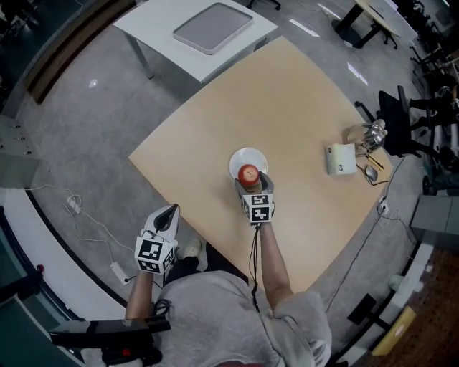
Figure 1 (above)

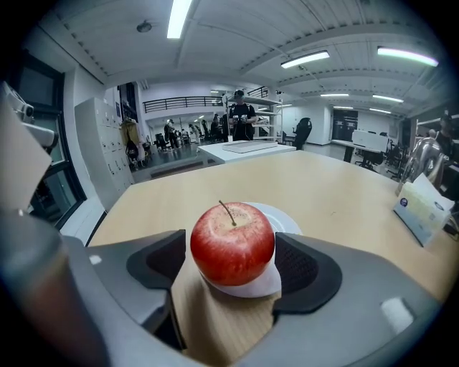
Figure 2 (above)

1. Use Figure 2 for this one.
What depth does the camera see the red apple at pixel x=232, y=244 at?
6.5 cm
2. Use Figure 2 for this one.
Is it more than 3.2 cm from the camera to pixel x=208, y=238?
yes
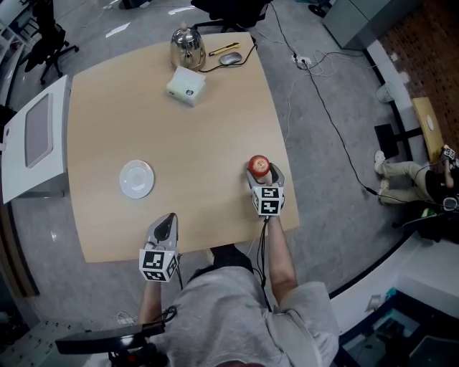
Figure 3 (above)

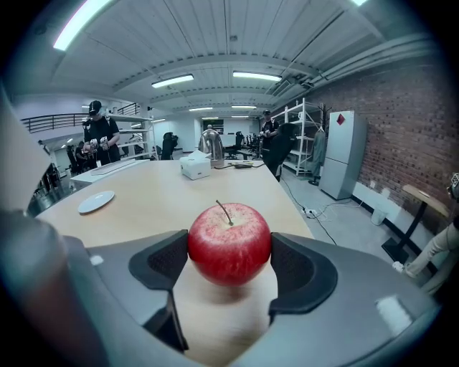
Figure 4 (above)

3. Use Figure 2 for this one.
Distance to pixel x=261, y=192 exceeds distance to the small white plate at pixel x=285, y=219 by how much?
10.1 cm
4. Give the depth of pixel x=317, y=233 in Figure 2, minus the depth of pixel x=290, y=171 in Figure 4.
-281.4 cm
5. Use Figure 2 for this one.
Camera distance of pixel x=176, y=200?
25.7 cm
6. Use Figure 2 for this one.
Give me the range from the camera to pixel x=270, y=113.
308.8 cm
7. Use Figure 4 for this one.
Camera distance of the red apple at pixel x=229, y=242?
6.7 cm
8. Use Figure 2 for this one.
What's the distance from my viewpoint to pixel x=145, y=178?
242.6 cm
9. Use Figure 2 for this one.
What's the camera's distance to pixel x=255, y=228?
7.3 cm
